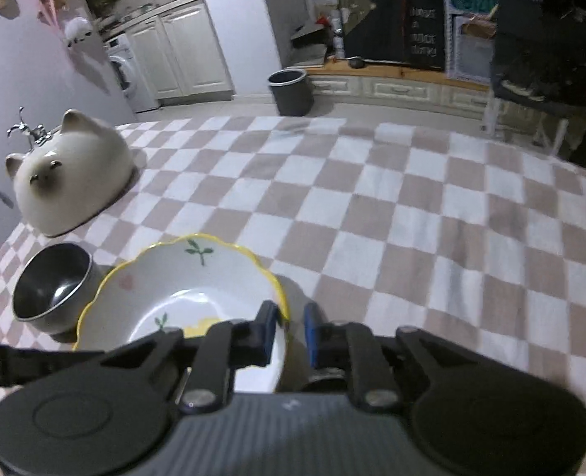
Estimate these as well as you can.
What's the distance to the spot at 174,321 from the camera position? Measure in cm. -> Approximately 20.4 cm.
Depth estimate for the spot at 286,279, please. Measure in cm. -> Maybe 22.1 cm.
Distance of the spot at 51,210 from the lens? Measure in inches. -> I'd estimate 11.3 in.
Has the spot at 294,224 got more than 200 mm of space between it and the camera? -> yes
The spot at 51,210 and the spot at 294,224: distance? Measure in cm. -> Approximately 29.5 cm.
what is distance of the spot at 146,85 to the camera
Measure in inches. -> 91.7 in or so.
